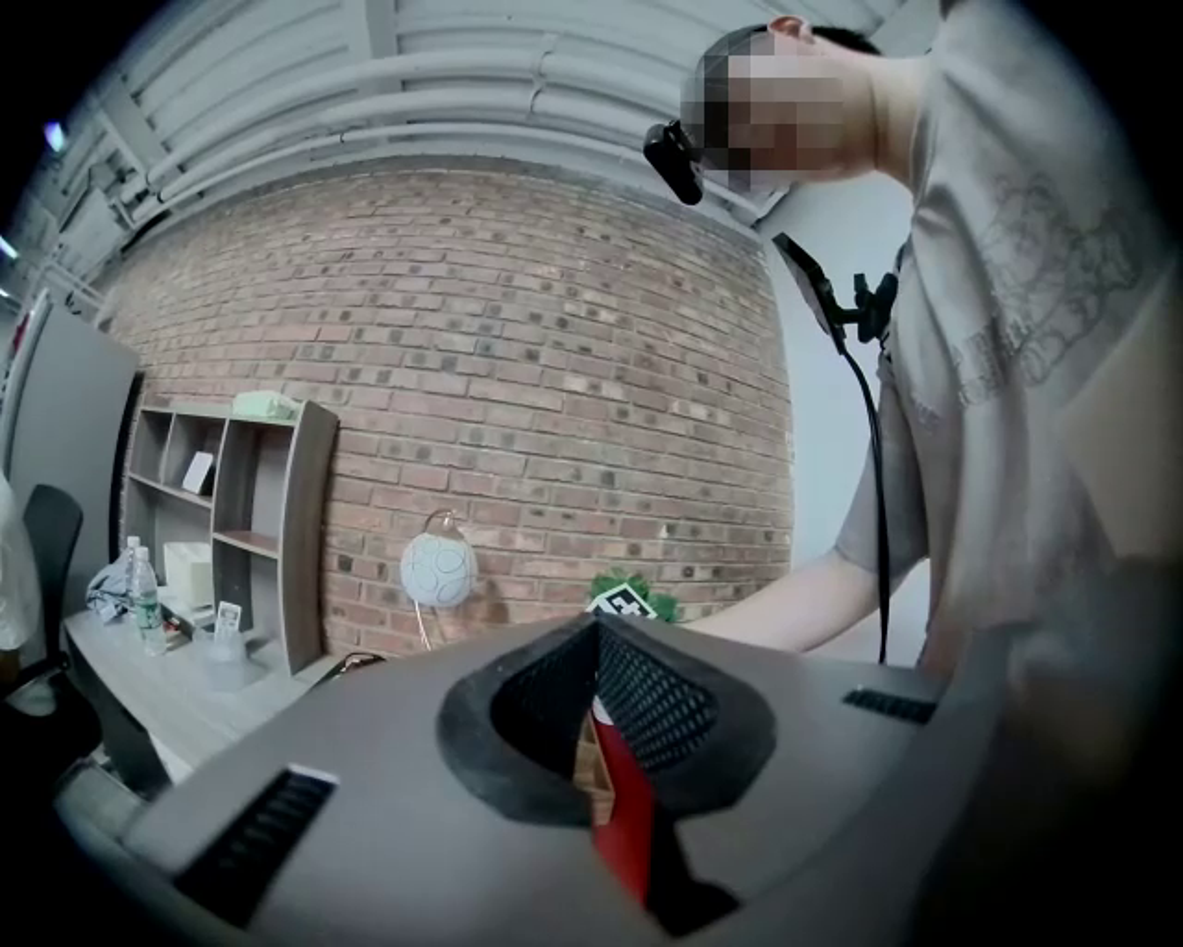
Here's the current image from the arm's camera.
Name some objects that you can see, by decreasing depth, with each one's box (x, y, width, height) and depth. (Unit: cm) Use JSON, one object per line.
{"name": "green potted plant", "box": [590, 568, 88, 55], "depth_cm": 59.4}
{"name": "white round lamp", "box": [401, 510, 76, 139], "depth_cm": 39.3}

